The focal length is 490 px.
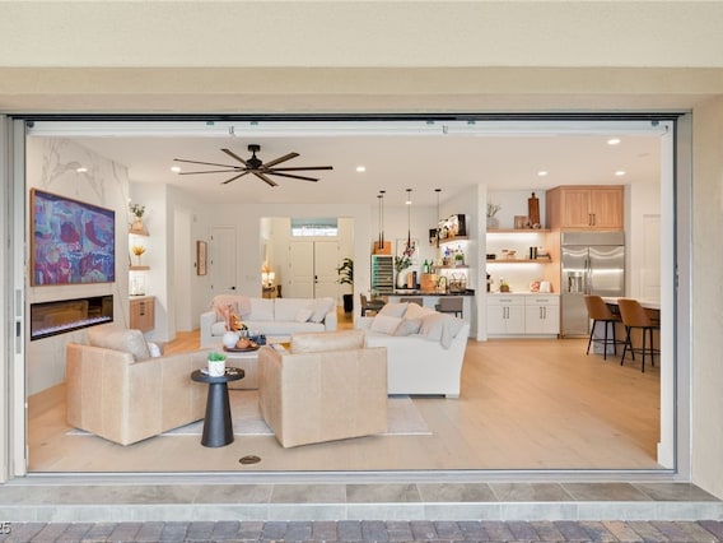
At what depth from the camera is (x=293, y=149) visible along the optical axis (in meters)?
6.38

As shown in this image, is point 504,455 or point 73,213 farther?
point 73,213

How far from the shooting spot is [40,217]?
5169mm

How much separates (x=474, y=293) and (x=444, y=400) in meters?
4.43

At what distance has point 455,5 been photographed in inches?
109

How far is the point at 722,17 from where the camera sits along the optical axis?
2824 mm

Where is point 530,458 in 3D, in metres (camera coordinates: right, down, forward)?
(1.16, 1.29, 3.41)

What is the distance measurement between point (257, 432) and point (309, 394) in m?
0.68

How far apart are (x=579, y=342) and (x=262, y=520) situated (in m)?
7.43

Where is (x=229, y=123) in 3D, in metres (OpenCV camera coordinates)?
(-0.86, -0.96, 3.14)

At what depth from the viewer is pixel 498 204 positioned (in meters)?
9.52

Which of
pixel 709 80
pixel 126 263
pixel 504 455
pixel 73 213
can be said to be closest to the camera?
pixel 709 80

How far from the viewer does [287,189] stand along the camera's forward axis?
30.2 ft

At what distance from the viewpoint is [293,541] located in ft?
8.13

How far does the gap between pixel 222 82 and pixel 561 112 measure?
210 cm

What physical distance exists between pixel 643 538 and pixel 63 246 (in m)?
6.01

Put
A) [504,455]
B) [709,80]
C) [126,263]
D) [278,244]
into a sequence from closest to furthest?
[709,80] → [504,455] → [126,263] → [278,244]

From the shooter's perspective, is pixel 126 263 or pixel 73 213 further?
pixel 126 263

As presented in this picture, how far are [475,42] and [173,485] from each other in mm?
3107

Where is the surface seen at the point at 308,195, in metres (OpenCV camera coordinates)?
(-1.08, -1.54, 9.86)

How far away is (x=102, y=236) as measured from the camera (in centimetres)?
643

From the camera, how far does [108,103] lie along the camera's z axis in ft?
9.31

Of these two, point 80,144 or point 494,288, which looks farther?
point 494,288
